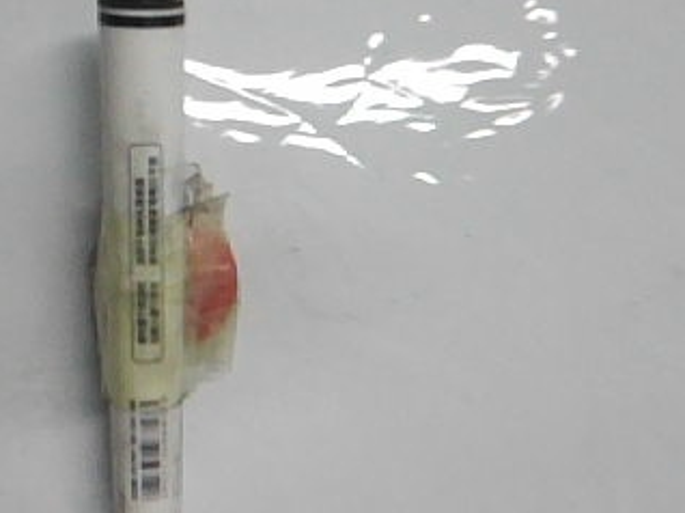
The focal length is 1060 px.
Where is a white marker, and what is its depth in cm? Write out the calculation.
Position in the image: (141, 272)
Opposite edges: (98, 292), (184, 292)
Apparent size = 184 - 98 = 86 px
True size ≈ 1.7 cm
Distance from the camera = focal length · true size / apparent size = 1060 · 1.7 / 86 = 21.0 cm
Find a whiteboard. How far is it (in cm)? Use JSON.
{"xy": [548, 119], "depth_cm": 23.0}
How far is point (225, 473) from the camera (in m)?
0.246
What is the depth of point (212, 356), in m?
0.227
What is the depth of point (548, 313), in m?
0.243
